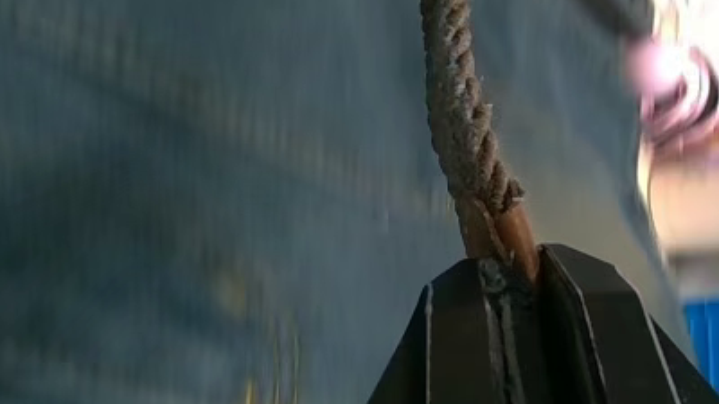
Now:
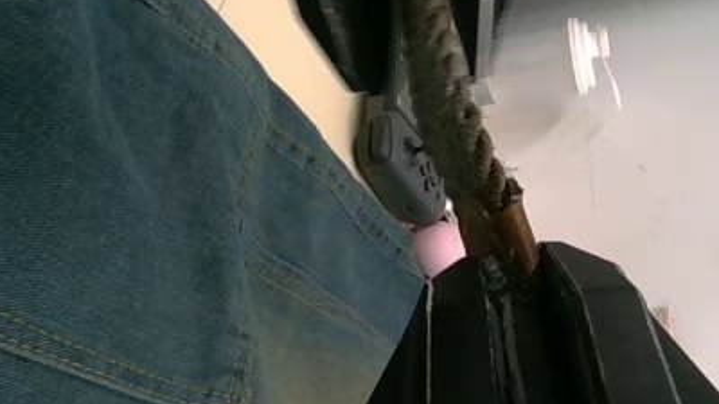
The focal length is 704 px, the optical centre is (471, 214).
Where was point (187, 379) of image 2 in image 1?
[405, 176]
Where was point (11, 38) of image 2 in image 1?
out of view
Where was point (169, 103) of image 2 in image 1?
out of view
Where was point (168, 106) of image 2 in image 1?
out of view
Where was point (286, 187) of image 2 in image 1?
out of view
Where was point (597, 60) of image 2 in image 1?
out of view
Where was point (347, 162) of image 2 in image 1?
out of view
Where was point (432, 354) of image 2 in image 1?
on the gripper
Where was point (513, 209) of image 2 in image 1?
on the gripper
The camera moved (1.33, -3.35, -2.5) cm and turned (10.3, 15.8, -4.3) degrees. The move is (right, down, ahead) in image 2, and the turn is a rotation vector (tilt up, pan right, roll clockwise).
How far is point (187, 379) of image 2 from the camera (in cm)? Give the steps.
In image 1: (405, 176)
Lens distortion: small
With the camera's turn undone = (405, 176) rotated by (-10.3, -15.8, 4.3) degrees = (196, 293)
Disparity in y = 293 - 379 = -86 px
Pixels from centre = 293 - 214 = 79 px
Depth = (focal length · move down - pixels from centre · move ahead) / disparity = (704 · (-3.35) - 79 · (-2.5)) / (-86) = (-2358.4 - (-197.5)) / (-86) = -2160.9 / (-86) = 25.1 cm
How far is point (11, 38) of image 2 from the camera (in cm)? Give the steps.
In image 1: out of view, so can't triangulate
Estimated depth ≈ 20.0 cm
